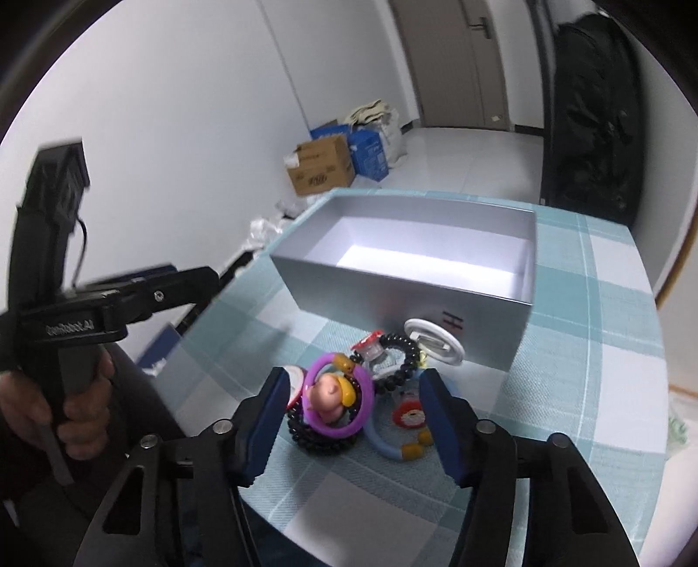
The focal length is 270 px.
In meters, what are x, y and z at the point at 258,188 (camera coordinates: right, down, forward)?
(-0.435, -0.513, 1.073)

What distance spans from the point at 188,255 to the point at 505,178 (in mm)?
1521

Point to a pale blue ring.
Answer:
(393, 440)

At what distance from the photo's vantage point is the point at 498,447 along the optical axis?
0.198 feet

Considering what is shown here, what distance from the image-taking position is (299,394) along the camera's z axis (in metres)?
0.17

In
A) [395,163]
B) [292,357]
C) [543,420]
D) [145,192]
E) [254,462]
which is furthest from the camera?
[395,163]

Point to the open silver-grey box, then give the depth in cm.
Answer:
(419, 266), 23.6 cm

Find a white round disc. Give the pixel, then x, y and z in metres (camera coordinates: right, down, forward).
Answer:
(432, 340), at (0.046, 0.022, 0.155)

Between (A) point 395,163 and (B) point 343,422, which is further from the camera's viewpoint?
(A) point 395,163

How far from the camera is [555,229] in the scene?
0.22m

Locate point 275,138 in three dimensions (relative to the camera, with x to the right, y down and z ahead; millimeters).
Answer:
(-377, -771, 1049)

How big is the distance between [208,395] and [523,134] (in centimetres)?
257.9

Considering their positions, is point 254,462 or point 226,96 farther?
point 226,96

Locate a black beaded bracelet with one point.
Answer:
[323,438]

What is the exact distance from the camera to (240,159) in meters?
0.95

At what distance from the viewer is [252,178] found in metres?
1.03

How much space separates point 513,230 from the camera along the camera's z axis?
0.572ft

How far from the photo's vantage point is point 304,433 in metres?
0.15

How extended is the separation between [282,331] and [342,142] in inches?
44.31

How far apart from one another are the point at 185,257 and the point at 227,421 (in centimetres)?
104.9

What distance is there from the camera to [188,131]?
0.72 meters
